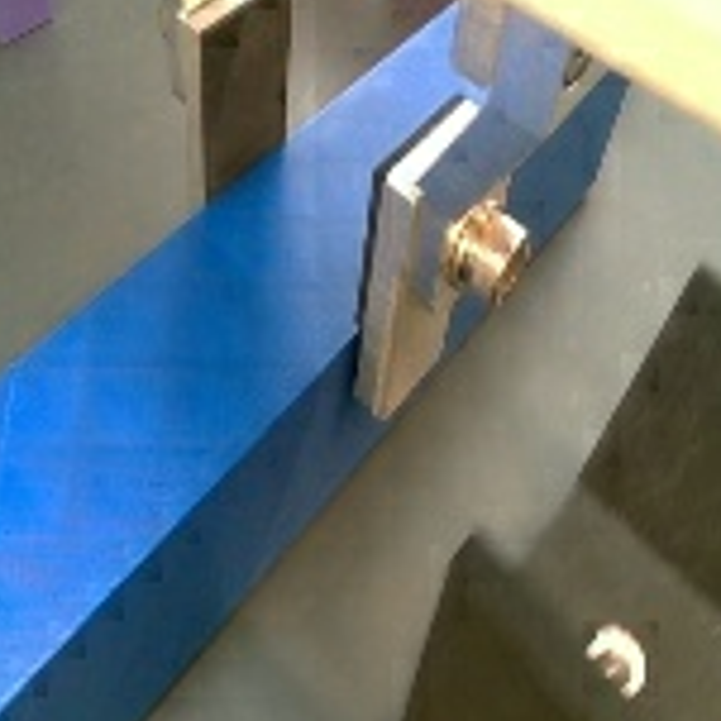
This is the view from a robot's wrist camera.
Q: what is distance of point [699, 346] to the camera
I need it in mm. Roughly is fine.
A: 152
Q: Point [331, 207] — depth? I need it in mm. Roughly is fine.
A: 172
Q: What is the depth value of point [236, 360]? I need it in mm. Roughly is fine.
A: 145
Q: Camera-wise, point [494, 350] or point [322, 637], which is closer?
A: point [322, 637]
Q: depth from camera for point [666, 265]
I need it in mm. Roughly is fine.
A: 211
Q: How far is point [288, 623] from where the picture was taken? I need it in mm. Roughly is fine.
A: 144
